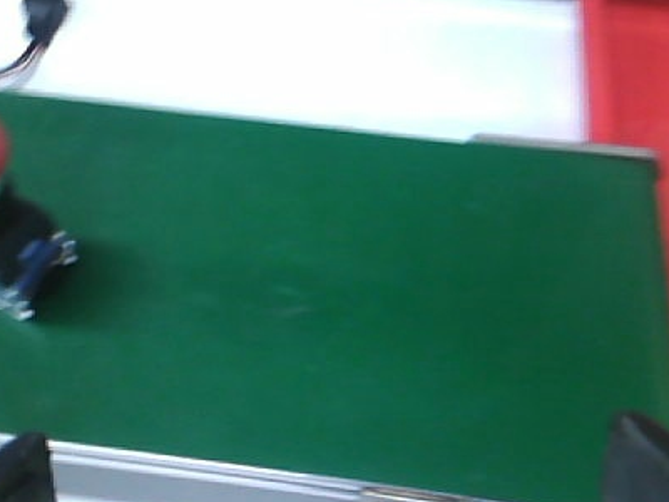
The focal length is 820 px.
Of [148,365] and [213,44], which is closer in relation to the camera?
[148,365]

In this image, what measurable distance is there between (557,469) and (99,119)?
0.735 feet

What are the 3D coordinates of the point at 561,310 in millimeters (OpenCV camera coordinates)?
(84, 22, 307)

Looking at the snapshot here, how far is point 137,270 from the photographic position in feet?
1.010

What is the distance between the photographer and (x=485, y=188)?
333 mm

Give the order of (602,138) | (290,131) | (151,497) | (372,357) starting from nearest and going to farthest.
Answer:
1. (372,357)
2. (151,497)
3. (290,131)
4. (602,138)

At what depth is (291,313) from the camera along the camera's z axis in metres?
0.301

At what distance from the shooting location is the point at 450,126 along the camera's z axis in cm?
43.8

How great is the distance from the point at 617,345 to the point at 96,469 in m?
0.191

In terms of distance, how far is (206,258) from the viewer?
312 mm

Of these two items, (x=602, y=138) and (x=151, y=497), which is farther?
(x=602, y=138)

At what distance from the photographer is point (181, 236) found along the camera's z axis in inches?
12.45

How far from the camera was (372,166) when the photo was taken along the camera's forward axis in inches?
13.24

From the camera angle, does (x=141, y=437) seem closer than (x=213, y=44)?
Yes

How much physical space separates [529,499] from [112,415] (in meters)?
0.141

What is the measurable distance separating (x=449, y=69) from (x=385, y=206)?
16.3 centimetres

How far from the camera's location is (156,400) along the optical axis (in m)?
0.282

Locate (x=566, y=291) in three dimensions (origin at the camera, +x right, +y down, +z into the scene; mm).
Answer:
(87, 15, 311)

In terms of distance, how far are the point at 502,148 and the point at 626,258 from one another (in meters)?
0.067

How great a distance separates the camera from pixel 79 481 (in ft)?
1.002

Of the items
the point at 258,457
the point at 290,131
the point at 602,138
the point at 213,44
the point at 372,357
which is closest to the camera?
the point at 258,457

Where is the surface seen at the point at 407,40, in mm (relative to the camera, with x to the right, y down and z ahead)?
(41, -119, 472)

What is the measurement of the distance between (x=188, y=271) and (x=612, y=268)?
0.161 m
